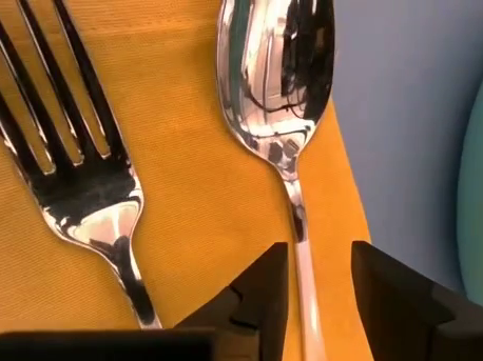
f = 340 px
Operator: What's the depth to the yellow-orange napkin at (172, 179)? A rough figure will do.
Robot: Approximately 4 inches
Operator: What's the depth to the fork at (84, 187)? A rough figure will do.
Robot: Approximately 4 inches
Operator: What's the depth to the spoon at (281, 94)? A rough figure will do.
Robot: Approximately 5 inches
Operator: End effector frame, image vertical: up or down toward the fork at (84, 187)?
Robot: Up
Operator: camera view, up or down, to get the fingers pointed at the yellow-orange napkin at (172, 179)
Robot: Up
Operator: Exercise: find the lateral displacement from the fingertips to the yellow-orange napkin at (172, 179). A rough figure will do.
Robot: 2 inches left
Operator: To have my jaws aim straight at the spoon at (281, 94), which way in my camera view: up or down?
Robot: Up
